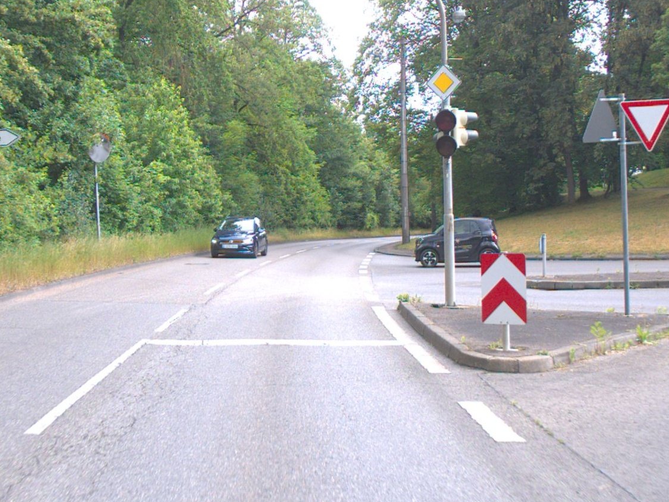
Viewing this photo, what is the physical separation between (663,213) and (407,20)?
1998cm

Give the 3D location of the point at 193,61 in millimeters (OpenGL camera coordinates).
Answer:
(-7112, 9140, -48169)

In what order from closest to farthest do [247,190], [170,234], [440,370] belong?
[440,370] < [170,234] < [247,190]

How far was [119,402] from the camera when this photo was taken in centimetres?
832

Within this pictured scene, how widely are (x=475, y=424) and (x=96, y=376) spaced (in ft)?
13.3

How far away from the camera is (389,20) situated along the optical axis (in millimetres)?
51722

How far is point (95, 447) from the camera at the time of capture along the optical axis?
6.59 meters

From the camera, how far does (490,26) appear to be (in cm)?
5053

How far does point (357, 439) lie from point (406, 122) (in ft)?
155

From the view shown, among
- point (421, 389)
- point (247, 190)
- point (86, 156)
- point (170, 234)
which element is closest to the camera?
point (421, 389)

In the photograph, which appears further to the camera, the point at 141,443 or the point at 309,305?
the point at 309,305

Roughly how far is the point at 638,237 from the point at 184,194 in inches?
687

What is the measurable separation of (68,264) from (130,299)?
4.05m

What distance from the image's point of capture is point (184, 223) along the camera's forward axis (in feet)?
122

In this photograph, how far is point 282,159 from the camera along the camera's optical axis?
67443 millimetres

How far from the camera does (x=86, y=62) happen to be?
87.2 ft

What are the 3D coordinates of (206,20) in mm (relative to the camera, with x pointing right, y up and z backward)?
(-6459, 11064, -47929)

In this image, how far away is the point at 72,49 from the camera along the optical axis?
85.4 feet

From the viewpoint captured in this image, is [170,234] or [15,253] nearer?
[15,253]

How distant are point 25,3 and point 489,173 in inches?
1335

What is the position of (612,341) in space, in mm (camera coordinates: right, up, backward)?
(3314, -1027, -11837)

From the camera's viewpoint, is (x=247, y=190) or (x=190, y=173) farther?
(x=247, y=190)

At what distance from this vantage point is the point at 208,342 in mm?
12628
